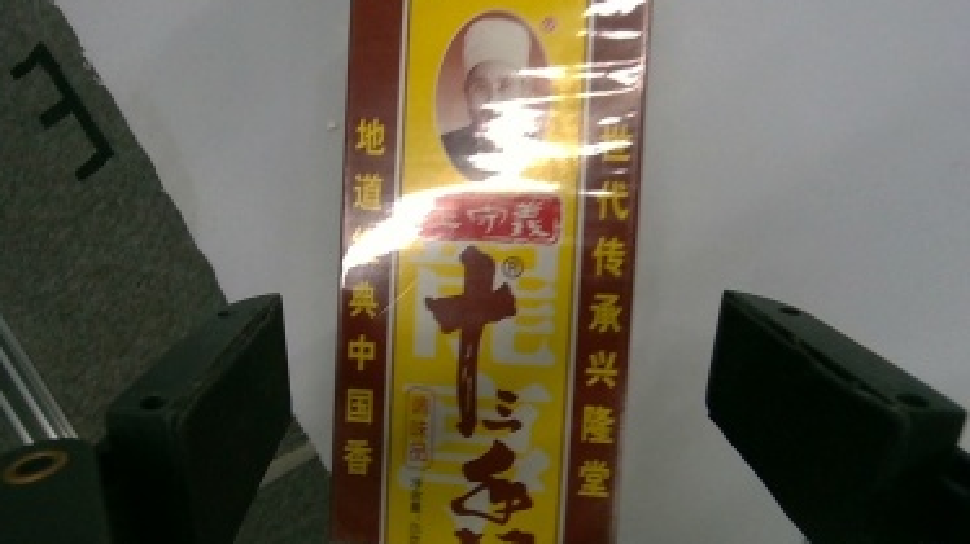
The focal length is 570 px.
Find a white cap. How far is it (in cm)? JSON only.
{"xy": [496, 40], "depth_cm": 10.9}
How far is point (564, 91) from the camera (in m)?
0.108
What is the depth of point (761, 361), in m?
0.084
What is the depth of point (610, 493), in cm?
11.0
